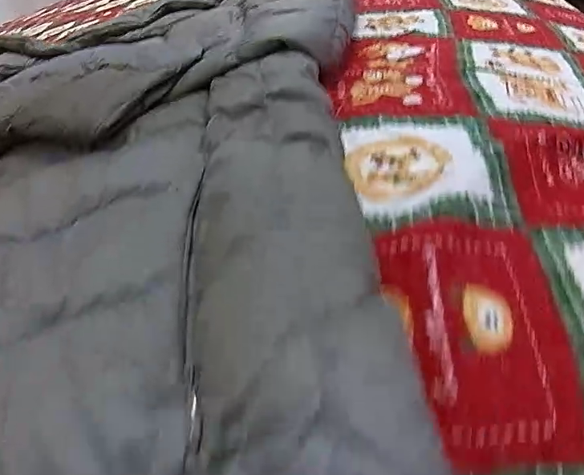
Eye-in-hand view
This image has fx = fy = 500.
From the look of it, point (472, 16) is 16.8 inches from the camera.
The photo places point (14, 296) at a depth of 7.2 inches.
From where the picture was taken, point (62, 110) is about 10.8 inches away.
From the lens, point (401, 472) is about 3.9 inches away.
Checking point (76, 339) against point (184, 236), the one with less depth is point (76, 339).
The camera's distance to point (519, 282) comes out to 6.5 inches.
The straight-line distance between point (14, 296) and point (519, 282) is 7.8 inches.
